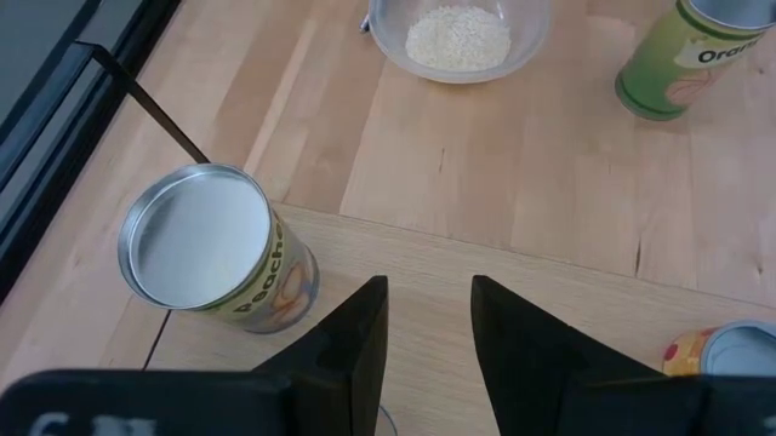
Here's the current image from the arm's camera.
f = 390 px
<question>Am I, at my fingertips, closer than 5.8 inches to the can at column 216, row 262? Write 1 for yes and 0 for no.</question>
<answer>1</answer>
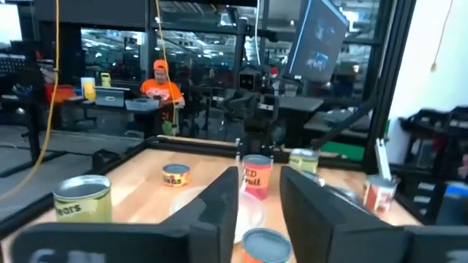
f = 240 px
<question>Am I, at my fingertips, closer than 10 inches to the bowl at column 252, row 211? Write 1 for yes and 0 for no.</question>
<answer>0</answer>
